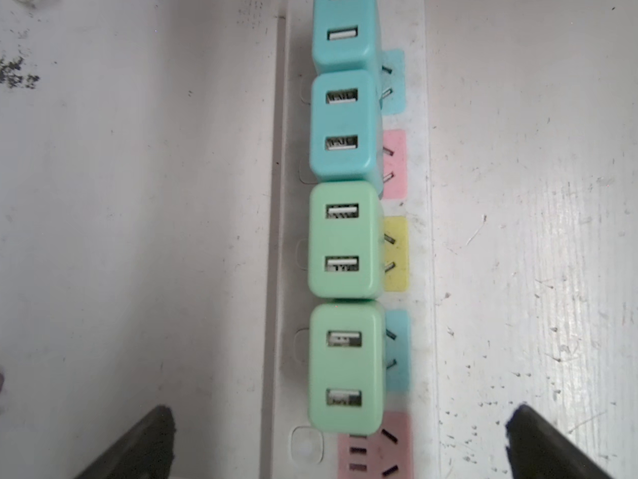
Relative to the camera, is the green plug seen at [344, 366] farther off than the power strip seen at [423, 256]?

no

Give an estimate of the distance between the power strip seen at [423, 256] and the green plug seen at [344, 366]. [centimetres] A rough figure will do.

approx. 7 centimetres

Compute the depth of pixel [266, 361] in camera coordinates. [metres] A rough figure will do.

approx. 0.20 metres

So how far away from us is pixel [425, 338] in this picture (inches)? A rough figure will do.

approx. 6 inches

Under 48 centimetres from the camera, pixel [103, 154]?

yes

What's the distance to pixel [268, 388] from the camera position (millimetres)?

approx. 202 millimetres

